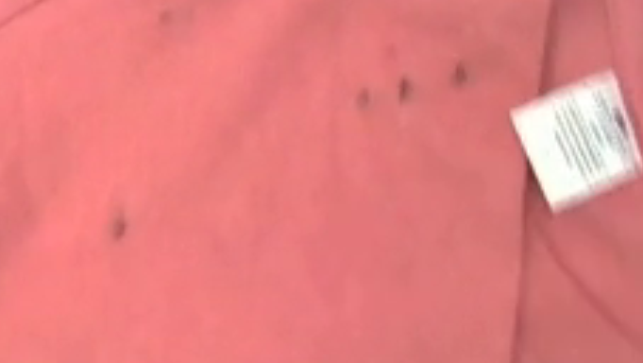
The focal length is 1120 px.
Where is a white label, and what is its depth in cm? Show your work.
Position in the image: (590, 140)
Edges: (559, 88), (600, 191)
Apparent size = √((600 − 559)² + (191 − 88)²) = 111 px
True size ≈ 2.9 cm
Depth = focal length × true size / apparent size = 1120 × 2.9 / 111 = 29.3 cm
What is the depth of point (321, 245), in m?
0.316
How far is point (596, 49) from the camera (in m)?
0.293
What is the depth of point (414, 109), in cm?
30.7
